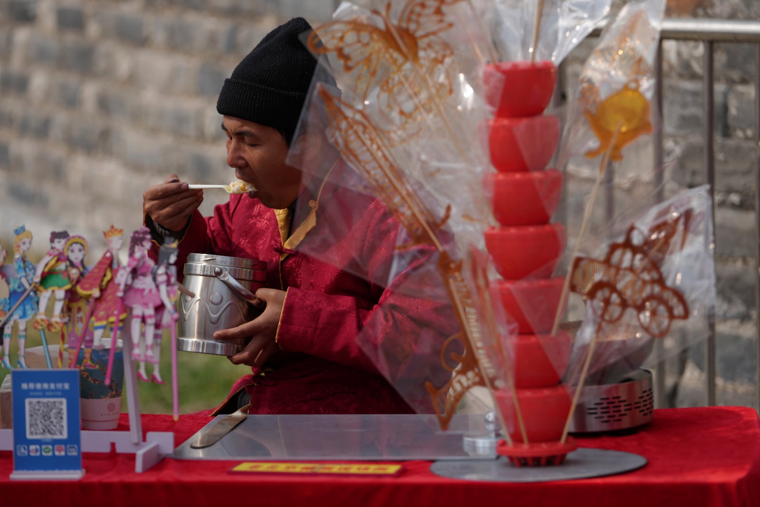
### Tell me if the stainless steel food container at <217, 301> is beyond 3.9m from the camera.
1) No
2) Yes
1)

### Find the distance between the paper doll cutout at <52, 282> and the silver metal disc at <561, 472>.
1) 1.2m
2) 0.7m
3) 2.3m
2)

### distance the pink paper figure at <140, 298> and the stainless steel food container at <217, 301>
1) 0.3m
2) 0.1m
1)

